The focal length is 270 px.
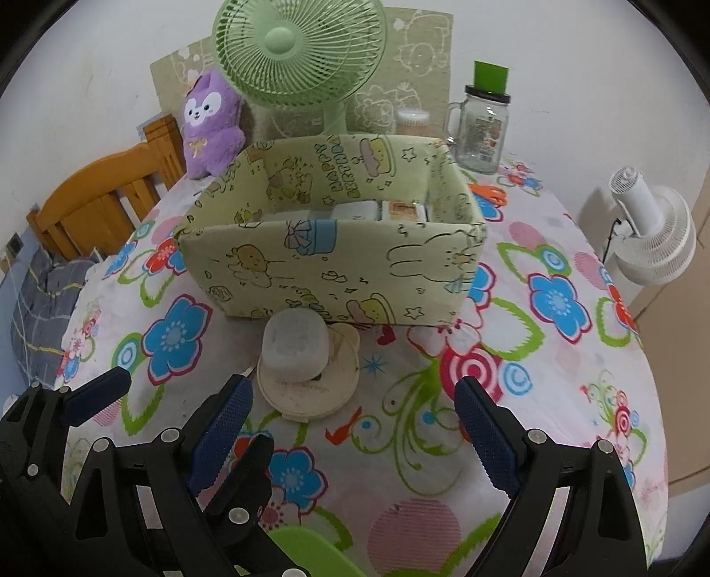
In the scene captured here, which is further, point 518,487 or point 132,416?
point 132,416

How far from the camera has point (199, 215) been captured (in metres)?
0.170

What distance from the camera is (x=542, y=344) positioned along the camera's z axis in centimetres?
19.1

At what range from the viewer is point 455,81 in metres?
0.356

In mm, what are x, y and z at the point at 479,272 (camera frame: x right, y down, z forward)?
(121, -30, 242)

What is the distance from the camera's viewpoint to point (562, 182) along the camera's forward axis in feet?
1.580

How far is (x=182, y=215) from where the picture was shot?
351 mm

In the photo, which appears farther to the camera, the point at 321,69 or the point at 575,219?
the point at 575,219

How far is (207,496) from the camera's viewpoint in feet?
0.440

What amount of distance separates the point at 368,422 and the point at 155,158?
663 millimetres

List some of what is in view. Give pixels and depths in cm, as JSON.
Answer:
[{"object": "yellow box", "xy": [333, 266], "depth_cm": 15.7}, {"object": "floral table", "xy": [554, 377], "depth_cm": 17.1}, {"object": "cream disc", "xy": [310, 394], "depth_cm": 17.5}]

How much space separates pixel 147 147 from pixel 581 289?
0.805 meters

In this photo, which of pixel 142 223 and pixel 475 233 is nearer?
pixel 475 233

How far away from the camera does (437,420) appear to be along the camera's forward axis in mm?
165

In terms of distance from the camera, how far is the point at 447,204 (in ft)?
0.606

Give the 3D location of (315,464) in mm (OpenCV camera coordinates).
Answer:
(-24, 103, 153)

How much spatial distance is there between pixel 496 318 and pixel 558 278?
0.361ft

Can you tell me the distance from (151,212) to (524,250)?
584 millimetres
